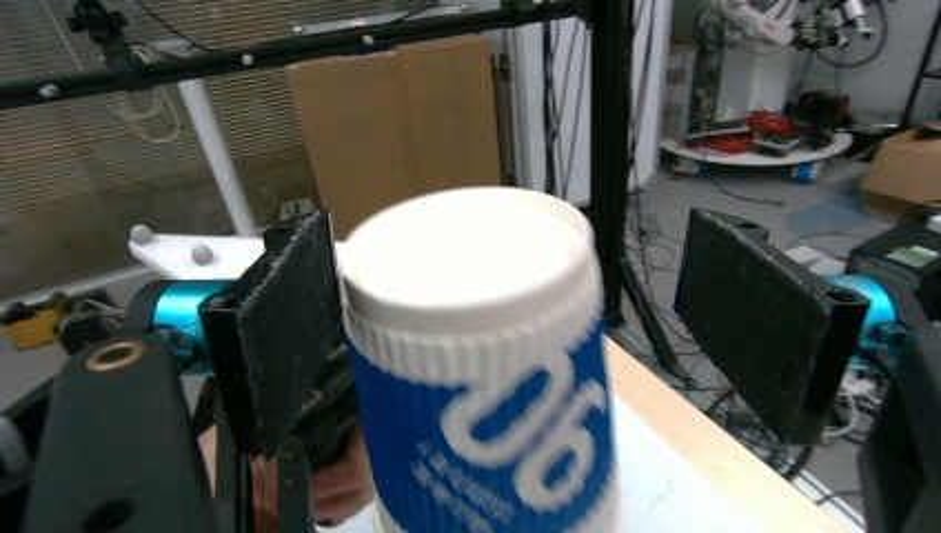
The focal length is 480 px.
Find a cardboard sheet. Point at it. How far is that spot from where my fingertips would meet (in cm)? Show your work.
Where the fingertips would meet: at (508, 294), depth ≈ 11.2 cm
Cardboard sheet: at (400, 123), depth ≈ 175.5 cm
Ahead = object depth - fingertip depth = 175.5 - 11.2 = 164.3 cm
Right of the fingertips ≈ -26.3 cm
Down from the fingertips ≈ -52.5 cm
Total distance = √(ahead² + right² + down²) = √(164.3² + (-26.3)² + (-52.5)²) = 174.5 cm
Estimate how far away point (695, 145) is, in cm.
268.0
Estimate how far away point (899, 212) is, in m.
2.036
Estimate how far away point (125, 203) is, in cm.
215.2
